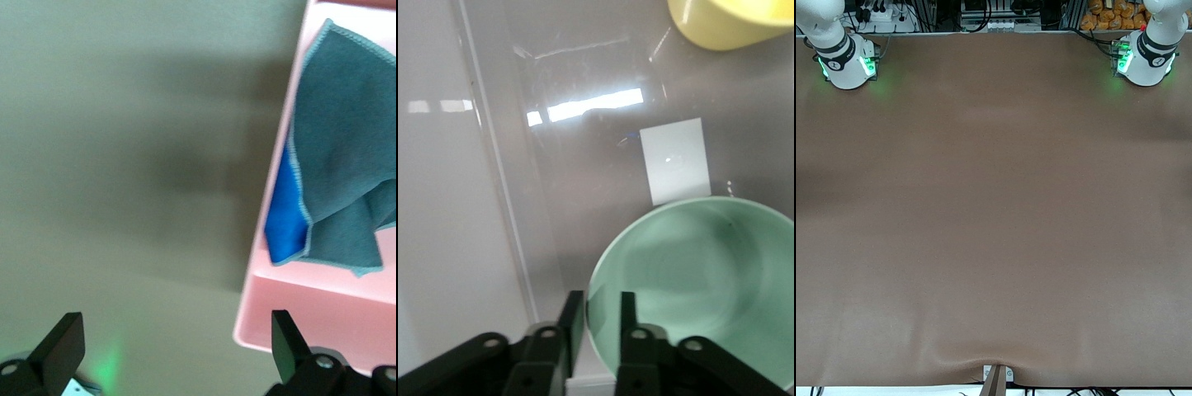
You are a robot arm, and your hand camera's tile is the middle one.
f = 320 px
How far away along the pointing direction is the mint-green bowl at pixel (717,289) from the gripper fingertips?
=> 1.6 in
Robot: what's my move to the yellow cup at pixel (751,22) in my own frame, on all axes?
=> 1.9 in right, 4.8 in up, 2.4 in back
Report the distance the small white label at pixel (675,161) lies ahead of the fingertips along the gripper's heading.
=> 1.2 in
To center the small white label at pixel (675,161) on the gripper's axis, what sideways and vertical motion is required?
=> 1.6 in right, 3.3 in up
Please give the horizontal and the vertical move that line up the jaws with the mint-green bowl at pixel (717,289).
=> 2.8 in right, 0.1 in up
